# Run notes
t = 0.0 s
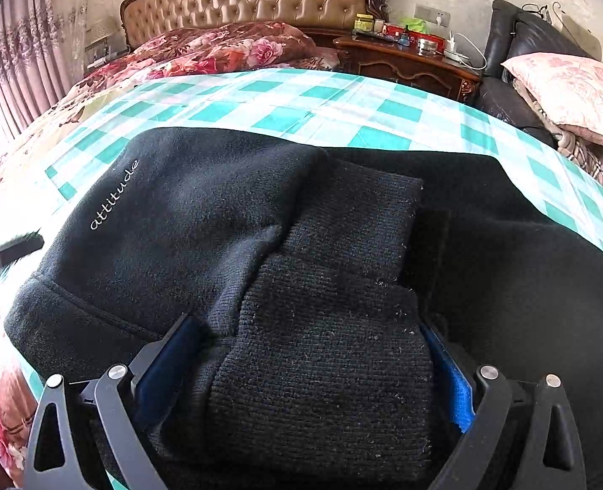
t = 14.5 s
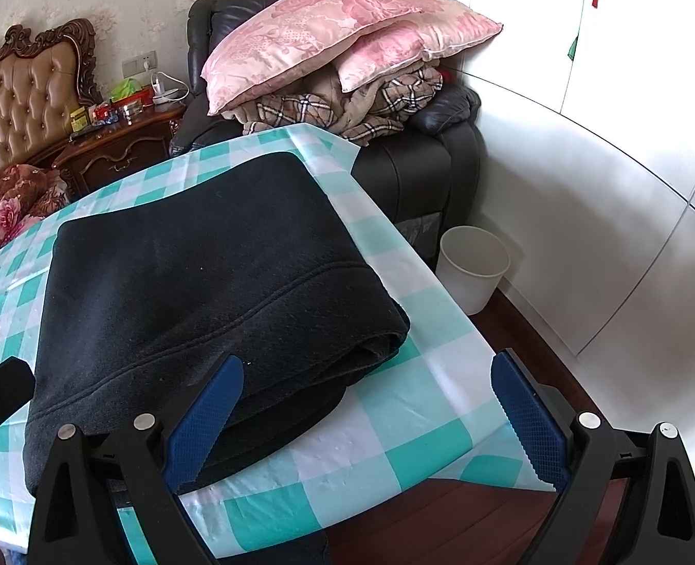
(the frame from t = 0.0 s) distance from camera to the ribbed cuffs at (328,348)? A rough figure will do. Relative to the camera, the ribbed cuffs at (328,348) sit at a depth of 77 mm.
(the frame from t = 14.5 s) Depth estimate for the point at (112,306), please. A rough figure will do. The depth at the point at (112,306) is 191 mm.
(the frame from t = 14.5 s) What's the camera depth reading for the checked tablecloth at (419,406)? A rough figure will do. The checked tablecloth at (419,406) has a depth from the camera of 201 mm.
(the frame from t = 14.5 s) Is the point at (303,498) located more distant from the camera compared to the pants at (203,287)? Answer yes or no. No
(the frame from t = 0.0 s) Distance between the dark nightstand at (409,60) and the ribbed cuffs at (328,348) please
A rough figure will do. The 3D distance between the dark nightstand at (409,60) and the ribbed cuffs at (328,348) comes to 1030 mm.
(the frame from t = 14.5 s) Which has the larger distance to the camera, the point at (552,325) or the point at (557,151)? Comparing how far the point at (552,325) and the point at (557,151) are from the camera, the farther is the point at (552,325).
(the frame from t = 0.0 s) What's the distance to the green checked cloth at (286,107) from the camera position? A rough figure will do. The camera sees the green checked cloth at (286,107) at a depth of 296 mm.
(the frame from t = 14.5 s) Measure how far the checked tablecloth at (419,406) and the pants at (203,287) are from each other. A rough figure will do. The distance of the checked tablecloth at (419,406) from the pants at (203,287) is about 166 mm.
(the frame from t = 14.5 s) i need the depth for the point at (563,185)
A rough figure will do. The depth of the point at (563,185) is 662 mm.
